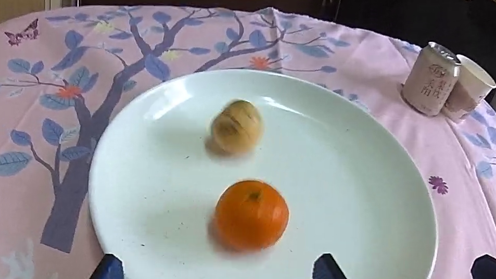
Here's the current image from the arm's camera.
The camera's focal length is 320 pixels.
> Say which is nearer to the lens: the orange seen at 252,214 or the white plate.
the orange
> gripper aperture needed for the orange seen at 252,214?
45 mm
